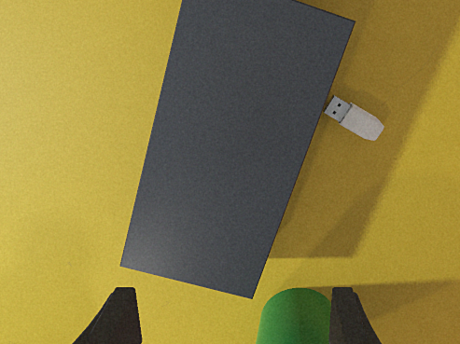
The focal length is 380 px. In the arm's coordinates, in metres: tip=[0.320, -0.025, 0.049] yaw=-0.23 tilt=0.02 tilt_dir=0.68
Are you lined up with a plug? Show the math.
Plug: at (354, 118)
Spot straight below the gripper: (248, 182)
Offset right in the image ≈ 0.062 m
Offset up in the image ≈ 0.027 m
Image right, in the arm's axes = (cos(yaw), sin(yaw)) = (cos(-0.23), sin(-0.23)) = (0.974, -0.228)
Image up, in the arm's axes = (-sin(yaw), cos(yaw)) = (0.228, 0.974)
Move = offset right · image right + offset up · image up = 0.062 · (0.974, -0.228) + 0.027 · (0.228, 0.974) = (0.067, 0.012) m
New position = tip + move = (0.320, -0.025) + (0.067, 0.012) = (0.387, -0.013) m
Distance to move = √(0.067² + 0.012²) = 0.068 m
Lined up (within 0.02 m)? 0.068 ≥ 0.02, so no
